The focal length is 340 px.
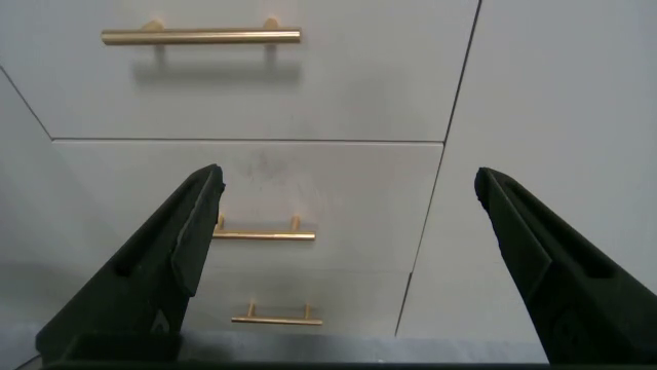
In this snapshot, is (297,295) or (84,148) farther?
(297,295)

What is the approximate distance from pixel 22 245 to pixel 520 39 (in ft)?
2.19

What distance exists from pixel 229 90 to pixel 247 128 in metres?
0.04

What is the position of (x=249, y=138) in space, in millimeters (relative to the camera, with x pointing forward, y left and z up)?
(342, 80, 47)

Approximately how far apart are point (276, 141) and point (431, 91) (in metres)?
0.16

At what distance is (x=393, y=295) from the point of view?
0.57 m

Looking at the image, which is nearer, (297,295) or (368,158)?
(368,158)

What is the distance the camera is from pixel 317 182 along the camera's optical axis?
386mm

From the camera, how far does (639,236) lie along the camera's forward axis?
1.587 ft

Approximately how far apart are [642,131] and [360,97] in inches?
12.00

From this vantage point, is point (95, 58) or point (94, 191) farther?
point (94, 191)

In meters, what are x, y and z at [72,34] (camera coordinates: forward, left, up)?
(0.267, 0.209, 0.122)

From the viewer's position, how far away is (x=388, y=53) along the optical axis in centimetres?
28.4

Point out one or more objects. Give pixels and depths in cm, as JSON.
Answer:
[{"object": "drawers", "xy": [257, 175], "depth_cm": 37.5}]

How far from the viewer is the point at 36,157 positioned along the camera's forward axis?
354 mm

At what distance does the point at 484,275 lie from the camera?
541 mm

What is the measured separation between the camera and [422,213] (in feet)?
1.40

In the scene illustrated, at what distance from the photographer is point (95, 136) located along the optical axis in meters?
0.34
